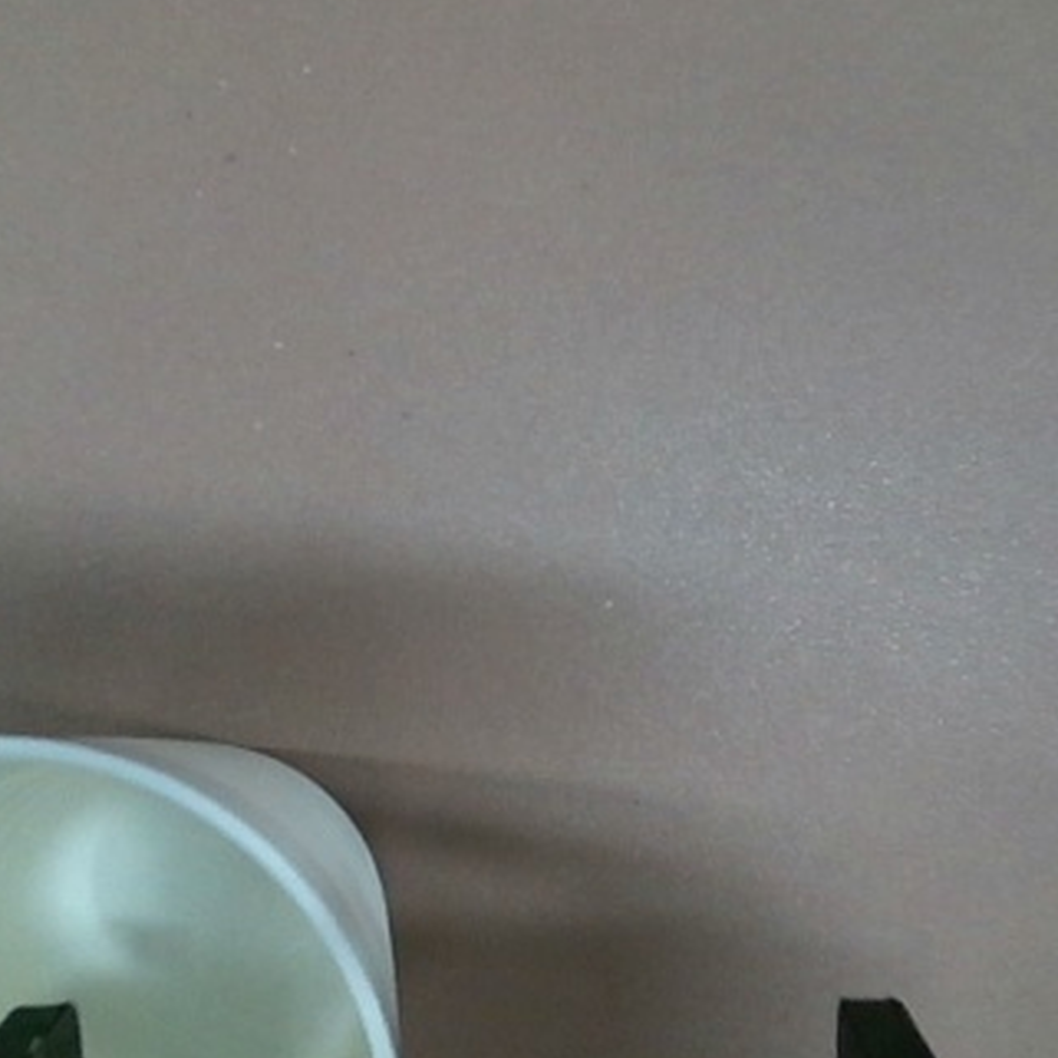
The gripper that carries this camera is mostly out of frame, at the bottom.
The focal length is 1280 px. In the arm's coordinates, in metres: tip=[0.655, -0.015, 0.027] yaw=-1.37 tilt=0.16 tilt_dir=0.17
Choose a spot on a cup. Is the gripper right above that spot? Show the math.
Cup: pixel (179, 891)
Going straight down, the gripper lands at: (457, 1016)
Offset right in the image ≈ -0.044 m
Offset up in the image ≈ 0.010 m
Image right, in the arm's axes = (cos(yaw), sin(yaw)) = (cos(-1.37), sin(-1.37)) = (0.199, -0.980)
Image up, in the arm's axes = (-sin(yaw), cos(yaw)) = (0.980, 0.199)
Move = offset right × image right + offset up × image up = -0.044 × (0.199, -0.980) + 0.010 × (0.980, 0.199) = (0.001, 0.045) m
Target = tip + move = (0.655, -0.015) + (0.001, 0.045) = (0.656, 0.030) m
Length of the move = √(0.001² + 0.045²) = 0.045 m
Lined up (within 0.02 m)? 0.045 ≥ 0.02, so no
